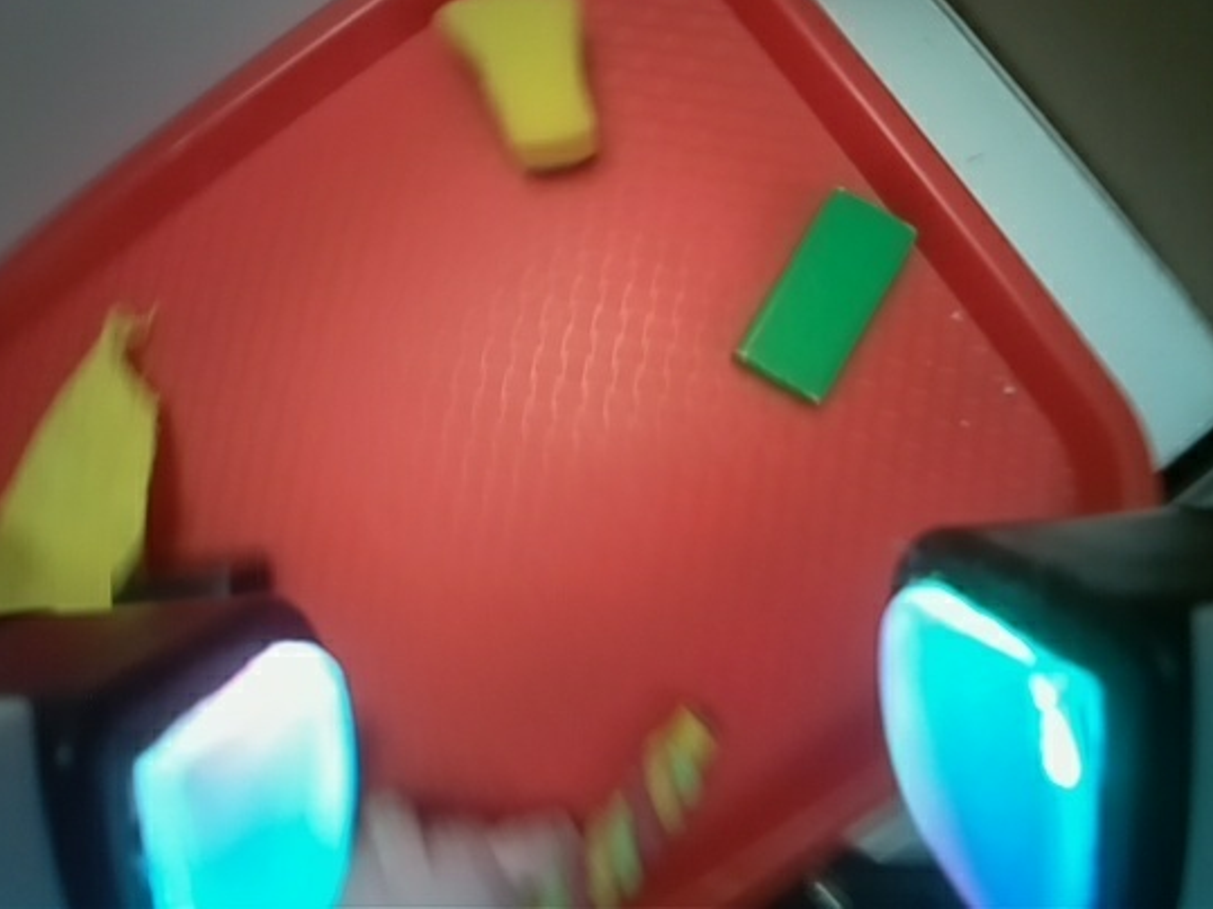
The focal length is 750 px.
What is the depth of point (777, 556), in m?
0.230
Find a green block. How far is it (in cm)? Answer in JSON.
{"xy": [809, 325], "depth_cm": 22.5}
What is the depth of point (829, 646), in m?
0.226
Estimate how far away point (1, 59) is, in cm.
18.7
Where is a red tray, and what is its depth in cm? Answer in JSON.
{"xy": [448, 381], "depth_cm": 24.2}
